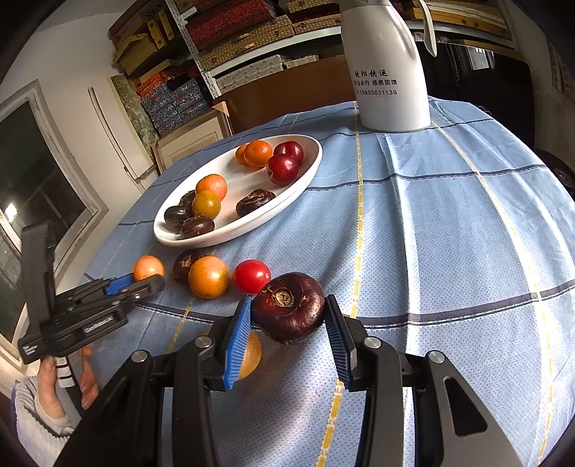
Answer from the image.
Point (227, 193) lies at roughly 31.8 cm from the camera.
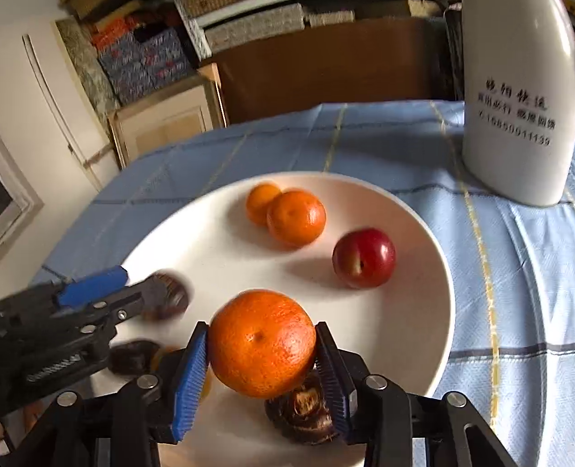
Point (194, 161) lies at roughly 44.1 cm from the camera.
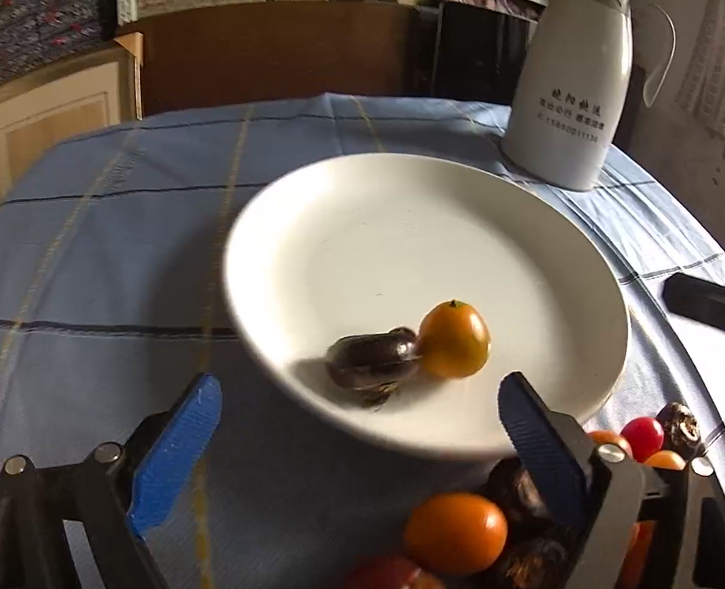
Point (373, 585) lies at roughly 9.5 cm from the camera.
